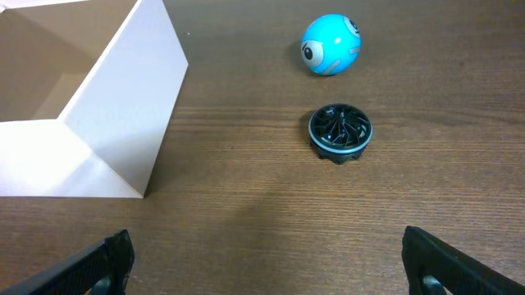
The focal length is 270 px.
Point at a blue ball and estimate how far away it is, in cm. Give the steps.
Pixel: (330, 43)
Edges: (303, 58), (358, 30)
Span in the image = √((358 − 303)² + (58 − 30)²) = 62 px
Actual span ≈ 5.8 cm
Distance from the camera = focal length × actual span ÷ span in the image = 270 × 5.8 ÷ 62 = 25.3 cm
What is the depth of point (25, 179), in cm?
22.3
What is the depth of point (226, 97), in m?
0.300
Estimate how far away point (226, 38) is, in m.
0.372
